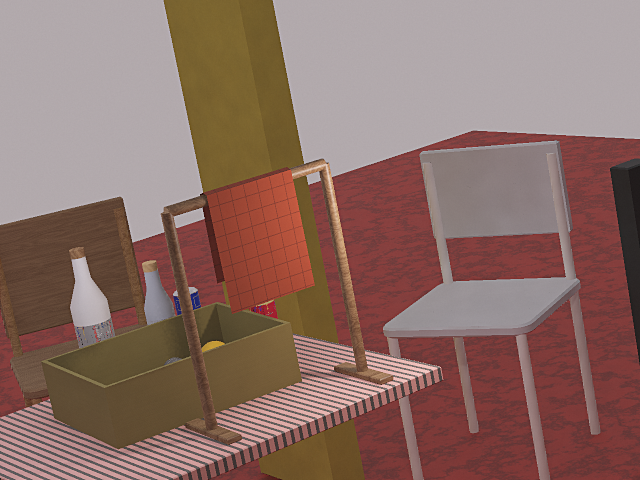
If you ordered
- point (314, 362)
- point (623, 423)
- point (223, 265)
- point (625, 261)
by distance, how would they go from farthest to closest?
point (623, 423) > point (625, 261) > point (314, 362) > point (223, 265)

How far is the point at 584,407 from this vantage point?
17.123 feet

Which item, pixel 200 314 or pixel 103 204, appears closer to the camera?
pixel 200 314

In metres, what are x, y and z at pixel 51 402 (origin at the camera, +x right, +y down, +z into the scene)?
(-0.528, 0.319, 3.469)

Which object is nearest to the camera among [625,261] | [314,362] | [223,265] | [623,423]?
[223,265]

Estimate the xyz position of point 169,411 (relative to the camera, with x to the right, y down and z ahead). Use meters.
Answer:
(-0.279, 0.318, 3.273)

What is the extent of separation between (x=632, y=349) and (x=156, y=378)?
273.1cm

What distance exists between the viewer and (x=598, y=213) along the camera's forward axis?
7.454m

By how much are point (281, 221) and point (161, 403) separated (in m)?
0.405

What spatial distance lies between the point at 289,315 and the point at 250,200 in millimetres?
1636

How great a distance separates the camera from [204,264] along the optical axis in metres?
7.893

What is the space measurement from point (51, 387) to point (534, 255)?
3.809 meters

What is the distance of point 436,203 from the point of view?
5.024 meters

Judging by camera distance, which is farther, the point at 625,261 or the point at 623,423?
the point at 623,423

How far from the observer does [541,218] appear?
4.888m

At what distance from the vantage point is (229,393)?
3336 millimetres

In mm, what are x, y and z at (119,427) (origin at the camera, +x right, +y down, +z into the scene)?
(-366, 342, 3223)

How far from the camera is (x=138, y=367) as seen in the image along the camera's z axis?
11.668 ft

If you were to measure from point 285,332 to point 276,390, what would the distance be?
113 millimetres

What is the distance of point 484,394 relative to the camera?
549.7cm

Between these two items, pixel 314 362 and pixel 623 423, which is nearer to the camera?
pixel 314 362

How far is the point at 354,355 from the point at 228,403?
0.256m

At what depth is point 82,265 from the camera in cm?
352.7
